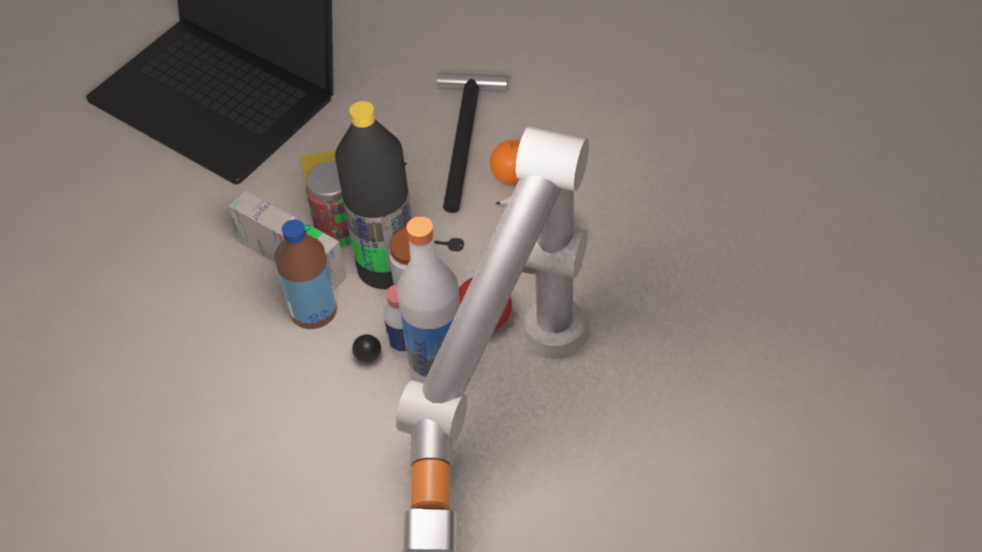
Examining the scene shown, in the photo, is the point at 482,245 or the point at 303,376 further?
the point at 482,245

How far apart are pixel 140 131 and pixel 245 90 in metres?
0.177

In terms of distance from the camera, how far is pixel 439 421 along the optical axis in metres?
1.538

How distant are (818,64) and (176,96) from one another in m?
1.028

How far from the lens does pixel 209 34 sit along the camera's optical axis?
216.0 cm

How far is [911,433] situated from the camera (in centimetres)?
165.3

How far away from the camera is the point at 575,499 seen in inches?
63.58

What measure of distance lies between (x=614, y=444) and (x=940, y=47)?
91.8cm

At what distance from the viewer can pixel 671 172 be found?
1.946 metres

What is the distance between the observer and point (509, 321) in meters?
1.787

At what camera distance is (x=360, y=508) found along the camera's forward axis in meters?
1.619

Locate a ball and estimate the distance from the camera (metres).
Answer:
(366,348), 1.725 metres

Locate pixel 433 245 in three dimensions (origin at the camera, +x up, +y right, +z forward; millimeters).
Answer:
(36, -67, 1526)

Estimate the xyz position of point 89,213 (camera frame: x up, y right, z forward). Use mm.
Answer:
(94, -601, 1942)

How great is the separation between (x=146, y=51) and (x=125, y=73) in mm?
56

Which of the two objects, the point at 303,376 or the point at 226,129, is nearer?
the point at 303,376

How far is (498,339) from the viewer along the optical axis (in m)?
1.770

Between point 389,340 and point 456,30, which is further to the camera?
point 456,30
